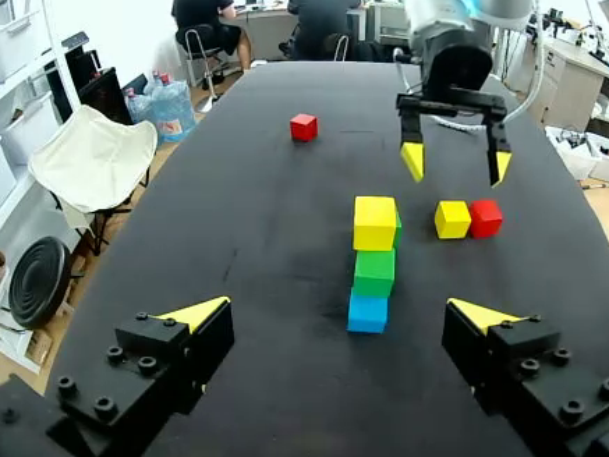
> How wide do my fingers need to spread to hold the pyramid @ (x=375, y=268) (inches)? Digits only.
1.2
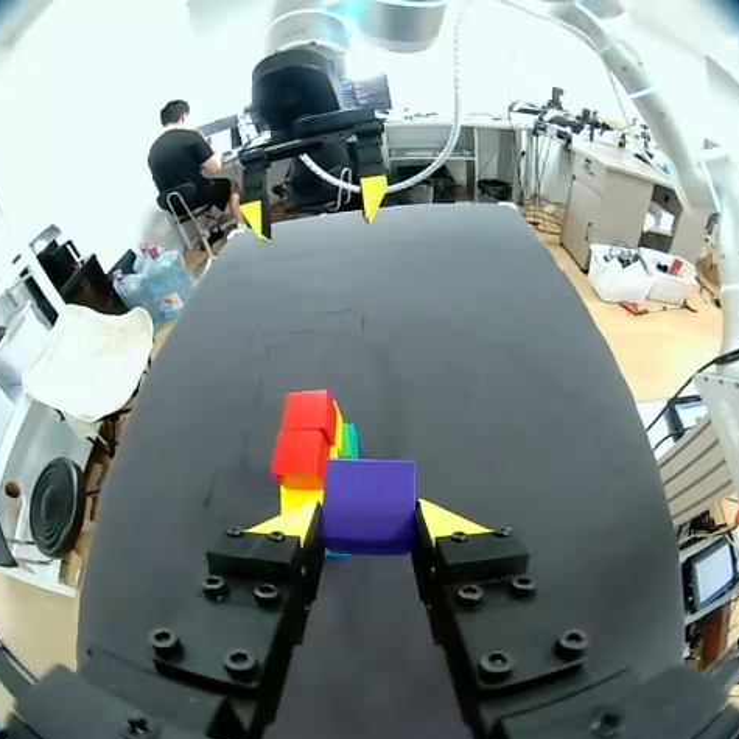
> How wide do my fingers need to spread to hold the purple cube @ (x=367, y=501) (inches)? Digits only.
1.2
